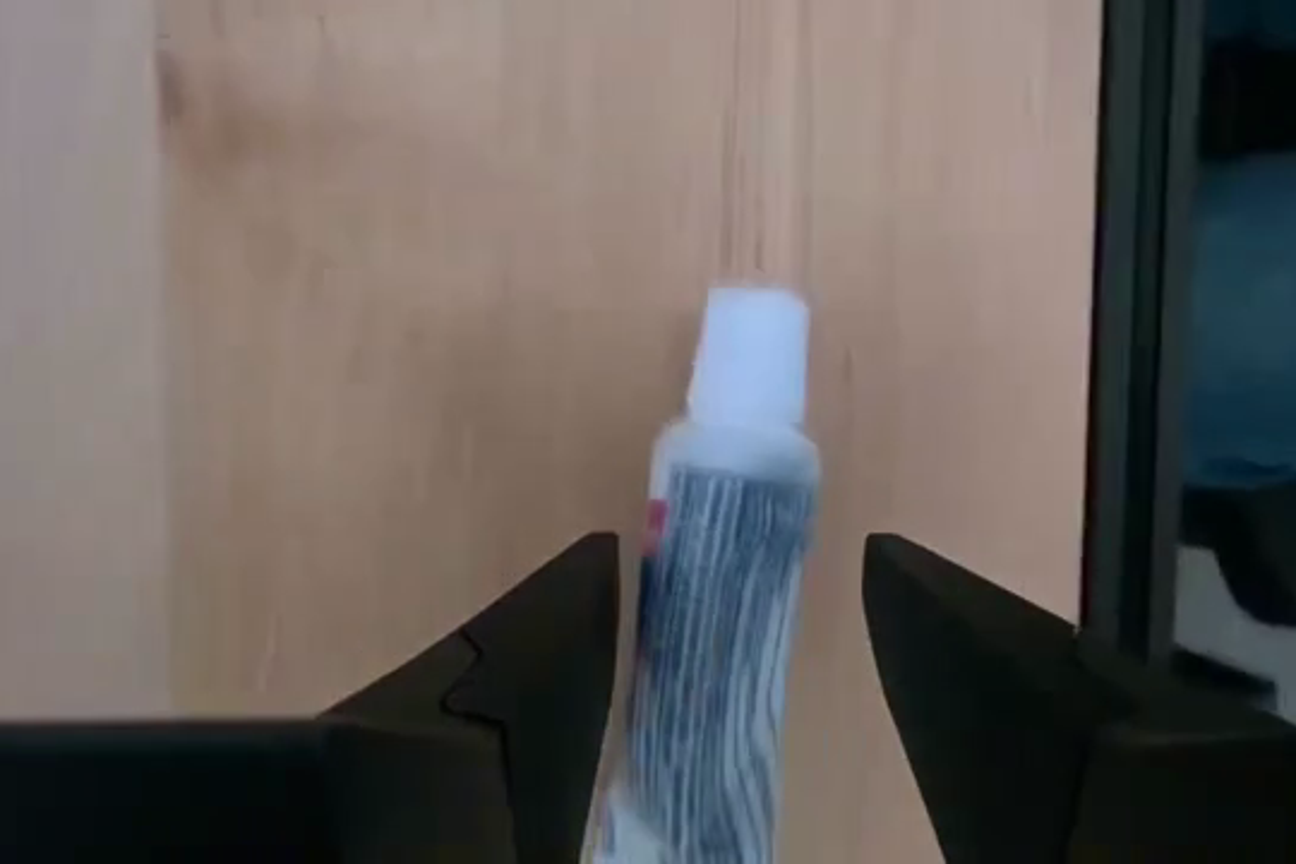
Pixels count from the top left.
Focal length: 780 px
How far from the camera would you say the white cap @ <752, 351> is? The white cap @ <752, 351> sits about 11.9 cm away.
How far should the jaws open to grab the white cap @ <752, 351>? I'd put it at 1.7 cm.
